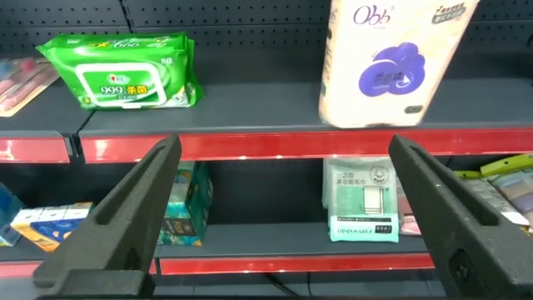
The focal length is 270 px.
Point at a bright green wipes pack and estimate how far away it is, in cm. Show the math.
Pixel: (121, 71)
Opposite edges: (58, 72), (192, 69)
Span in pixels = sqrt((192 - 58)^2 + (72 - 69)^2) = 134 px
True span ≈ 18.5 cm
Depth = focal length * true span / span in pixels = 270 * 18.5 / 134 = 37.3 cm
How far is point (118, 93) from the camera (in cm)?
40.6
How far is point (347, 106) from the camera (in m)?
0.376
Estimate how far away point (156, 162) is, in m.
0.111
